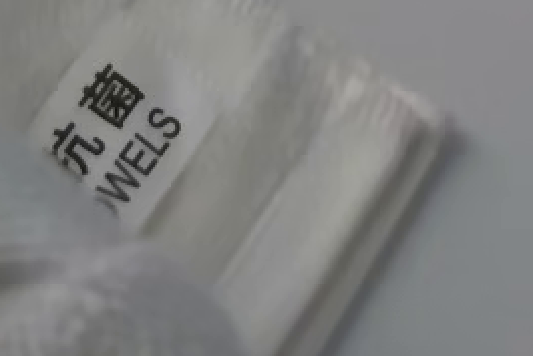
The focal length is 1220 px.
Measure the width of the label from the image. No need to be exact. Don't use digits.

three centimetres

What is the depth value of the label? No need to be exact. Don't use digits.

twenty-five centimetres

